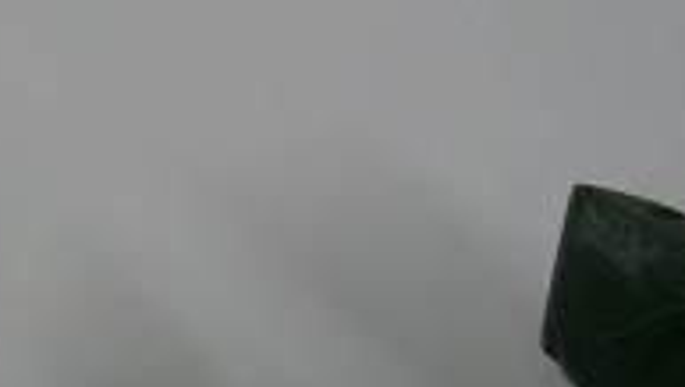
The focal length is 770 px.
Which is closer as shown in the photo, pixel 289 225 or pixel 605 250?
pixel 605 250

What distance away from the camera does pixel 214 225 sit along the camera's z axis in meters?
0.173

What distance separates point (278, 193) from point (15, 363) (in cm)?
6.9

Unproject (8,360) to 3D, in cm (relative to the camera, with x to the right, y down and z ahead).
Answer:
(-6.9, 3.5, 15.1)

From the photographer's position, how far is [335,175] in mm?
182

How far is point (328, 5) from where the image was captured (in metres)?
0.219

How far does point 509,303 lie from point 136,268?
78mm

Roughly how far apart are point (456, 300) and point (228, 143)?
65mm

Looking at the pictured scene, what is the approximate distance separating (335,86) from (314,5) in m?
0.033

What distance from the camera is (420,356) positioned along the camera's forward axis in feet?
0.509

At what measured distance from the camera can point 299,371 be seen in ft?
0.500

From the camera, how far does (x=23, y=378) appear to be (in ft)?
0.489

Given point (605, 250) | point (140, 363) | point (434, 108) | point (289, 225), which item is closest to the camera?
point (605, 250)

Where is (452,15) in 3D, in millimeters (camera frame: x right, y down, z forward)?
(28, -47, 216)

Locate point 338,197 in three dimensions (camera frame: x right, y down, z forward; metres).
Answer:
(-0.002, 0.001, 0.178)

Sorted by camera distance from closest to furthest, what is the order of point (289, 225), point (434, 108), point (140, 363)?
point (140, 363)
point (289, 225)
point (434, 108)

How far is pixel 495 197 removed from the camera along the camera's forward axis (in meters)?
0.179

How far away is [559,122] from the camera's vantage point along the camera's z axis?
0.192 m

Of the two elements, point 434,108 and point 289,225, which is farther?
point 434,108

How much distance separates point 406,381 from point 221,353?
1.42 inches

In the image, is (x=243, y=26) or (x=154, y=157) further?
(x=243, y=26)

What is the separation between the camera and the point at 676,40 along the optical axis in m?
0.209

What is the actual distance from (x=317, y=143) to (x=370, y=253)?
0.110 feet
